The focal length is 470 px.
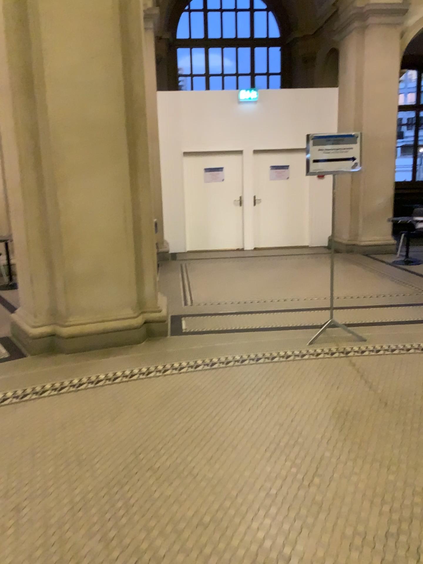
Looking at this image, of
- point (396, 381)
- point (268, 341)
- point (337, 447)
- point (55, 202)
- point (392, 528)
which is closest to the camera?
point (392, 528)

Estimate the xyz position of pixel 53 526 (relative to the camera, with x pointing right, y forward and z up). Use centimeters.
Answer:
(-65, 193, -103)

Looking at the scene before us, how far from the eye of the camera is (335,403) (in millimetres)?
2932

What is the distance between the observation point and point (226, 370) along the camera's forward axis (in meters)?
3.52

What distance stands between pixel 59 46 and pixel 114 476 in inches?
124

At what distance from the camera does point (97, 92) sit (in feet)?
12.3

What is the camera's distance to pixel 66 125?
12.2 feet

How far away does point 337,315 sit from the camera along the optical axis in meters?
4.76

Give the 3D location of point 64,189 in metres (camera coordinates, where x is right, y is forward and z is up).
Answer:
(-1.19, 3.81, 0.70)

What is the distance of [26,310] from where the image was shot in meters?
4.07

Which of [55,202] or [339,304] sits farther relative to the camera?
[339,304]

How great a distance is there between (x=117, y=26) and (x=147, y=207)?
146cm

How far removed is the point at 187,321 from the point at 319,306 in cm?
140

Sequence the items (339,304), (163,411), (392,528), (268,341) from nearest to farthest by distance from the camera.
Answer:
(392,528) < (163,411) < (268,341) < (339,304)

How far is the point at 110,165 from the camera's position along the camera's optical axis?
153 inches

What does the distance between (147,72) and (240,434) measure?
3.03 meters

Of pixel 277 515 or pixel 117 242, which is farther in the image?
pixel 117 242

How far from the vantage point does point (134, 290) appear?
421cm

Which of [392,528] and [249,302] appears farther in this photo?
[249,302]

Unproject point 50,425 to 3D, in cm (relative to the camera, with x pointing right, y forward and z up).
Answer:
(-94, 276, -88)

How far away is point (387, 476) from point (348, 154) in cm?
259

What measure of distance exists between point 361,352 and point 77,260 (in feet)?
8.10

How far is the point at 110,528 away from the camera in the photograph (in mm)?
1909
